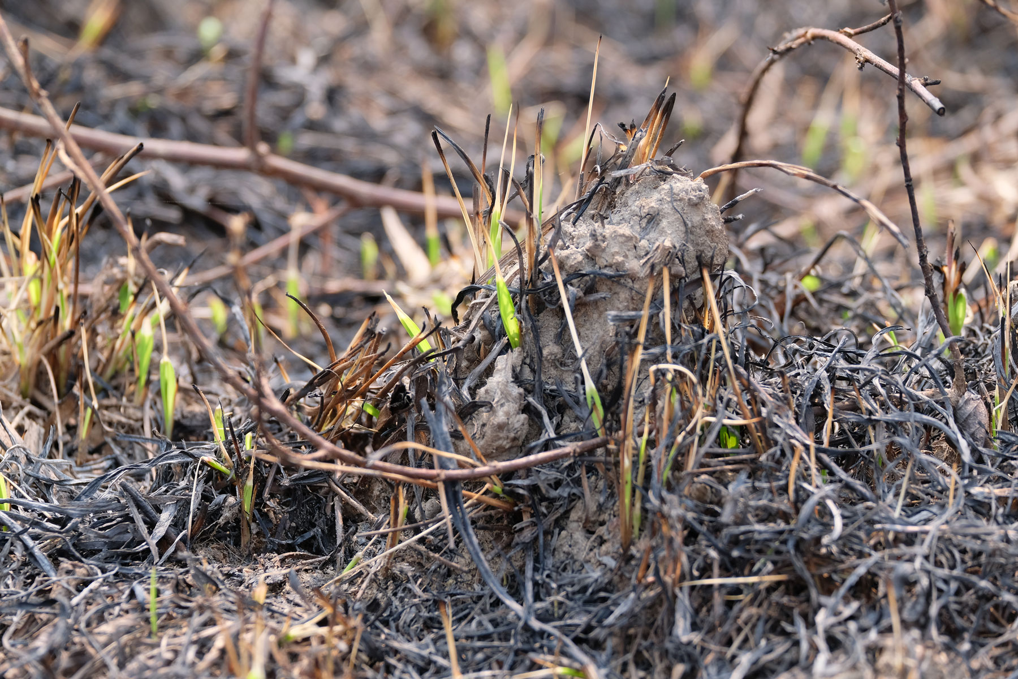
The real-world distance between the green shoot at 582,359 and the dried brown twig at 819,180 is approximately 13.0 cm.
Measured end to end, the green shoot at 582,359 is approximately 6.4 cm.
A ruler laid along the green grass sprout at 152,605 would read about 2.3 cm.
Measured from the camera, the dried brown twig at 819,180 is 41.9 cm away.
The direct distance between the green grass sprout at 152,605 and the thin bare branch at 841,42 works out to 31.3 cm.
